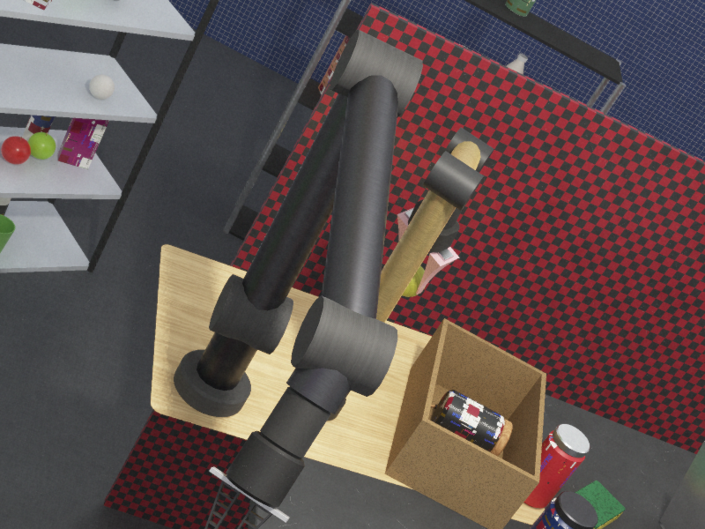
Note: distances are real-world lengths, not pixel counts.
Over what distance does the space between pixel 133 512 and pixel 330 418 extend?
1.130 metres

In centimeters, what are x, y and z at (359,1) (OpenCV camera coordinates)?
(2.7, -107.8, 499.7)

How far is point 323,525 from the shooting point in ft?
5.591

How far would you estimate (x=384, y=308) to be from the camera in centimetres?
175.6

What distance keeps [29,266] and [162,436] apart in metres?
0.882

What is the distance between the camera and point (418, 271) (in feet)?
6.832

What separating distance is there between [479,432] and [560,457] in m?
0.135

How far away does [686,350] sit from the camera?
2616 mm

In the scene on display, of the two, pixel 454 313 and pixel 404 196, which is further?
pixel 454 313

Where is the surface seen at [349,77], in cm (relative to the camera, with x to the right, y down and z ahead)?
(-0.4, -23.8, 155.1)

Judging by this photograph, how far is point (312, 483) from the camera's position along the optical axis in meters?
1.762

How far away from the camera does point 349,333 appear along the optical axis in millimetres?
1343

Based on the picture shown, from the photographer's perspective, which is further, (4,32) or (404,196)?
(4,32)

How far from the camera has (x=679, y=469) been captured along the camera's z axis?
7.474 ft

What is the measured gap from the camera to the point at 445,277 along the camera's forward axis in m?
2.499

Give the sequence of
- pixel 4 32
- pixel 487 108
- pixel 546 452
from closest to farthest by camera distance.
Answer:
pixel 546 452 → pixel 487 108 → pixel 4 32

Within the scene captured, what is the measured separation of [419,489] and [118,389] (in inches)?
58.85
